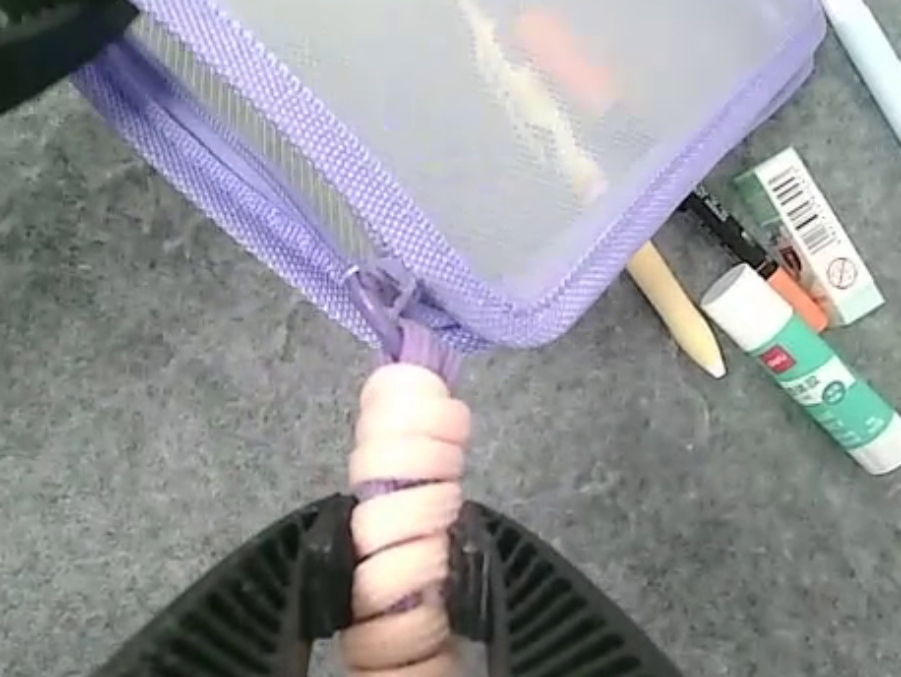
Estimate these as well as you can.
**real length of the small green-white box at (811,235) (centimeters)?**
5.9 cm

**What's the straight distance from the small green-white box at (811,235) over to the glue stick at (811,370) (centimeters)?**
4.4 cm

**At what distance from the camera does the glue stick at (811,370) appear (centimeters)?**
27.9 cm

